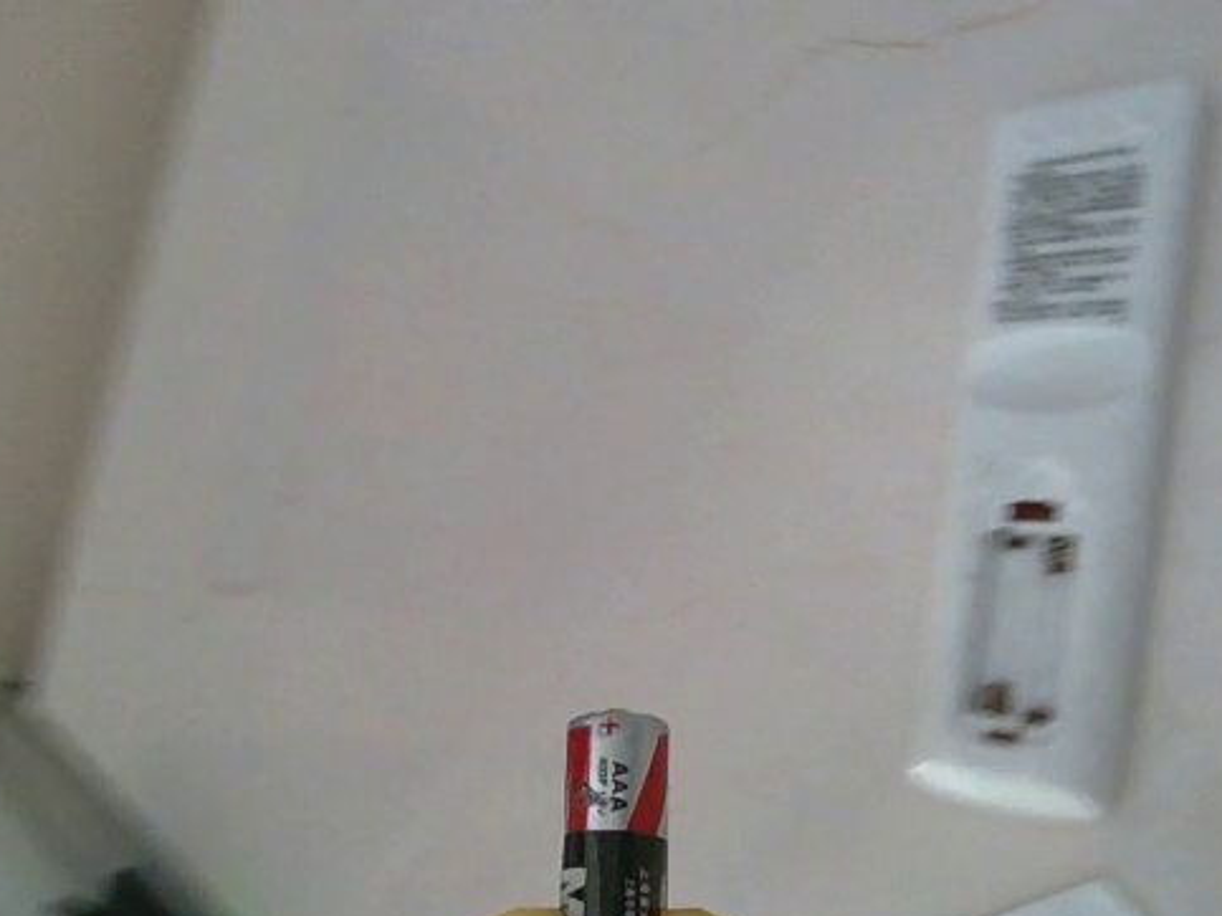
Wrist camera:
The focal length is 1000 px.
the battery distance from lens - 88 mm
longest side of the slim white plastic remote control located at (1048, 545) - 180 mm
